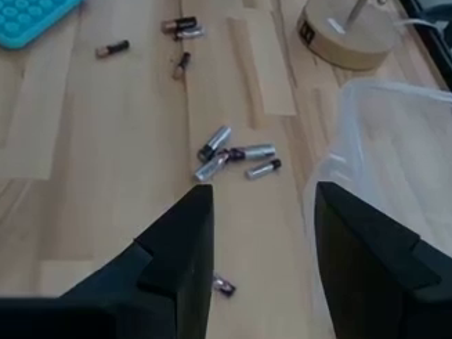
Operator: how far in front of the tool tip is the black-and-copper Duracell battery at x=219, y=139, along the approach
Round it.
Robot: 14 inches
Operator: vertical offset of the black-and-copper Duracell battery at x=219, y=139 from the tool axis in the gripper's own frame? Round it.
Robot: down: 5 inches
